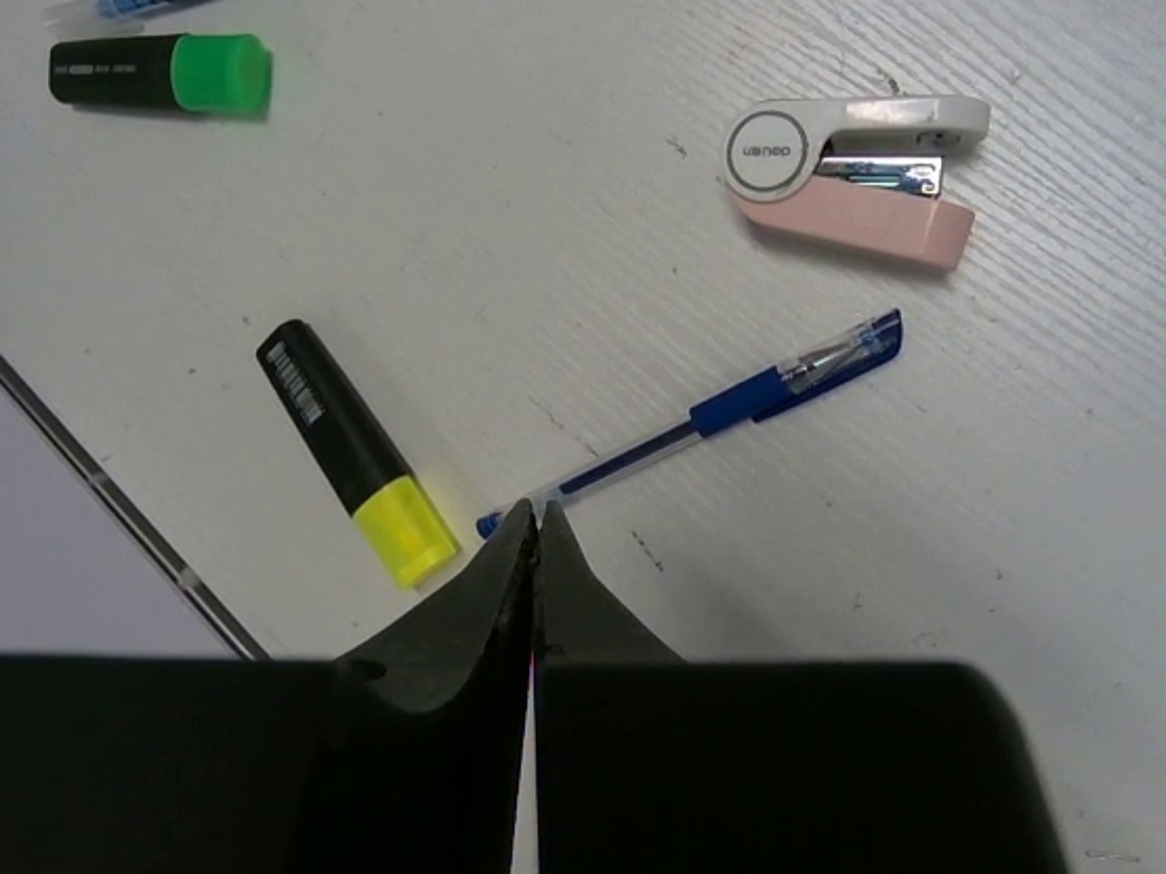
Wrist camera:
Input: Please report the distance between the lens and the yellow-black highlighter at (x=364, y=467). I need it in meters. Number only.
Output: 0.286
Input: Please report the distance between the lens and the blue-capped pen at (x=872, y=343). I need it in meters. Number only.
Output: 0.228
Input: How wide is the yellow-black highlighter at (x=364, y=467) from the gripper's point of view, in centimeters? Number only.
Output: 2.6
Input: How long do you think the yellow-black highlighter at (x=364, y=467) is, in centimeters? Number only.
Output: 10.4
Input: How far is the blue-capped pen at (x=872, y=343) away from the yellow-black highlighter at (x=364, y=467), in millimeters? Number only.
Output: 170
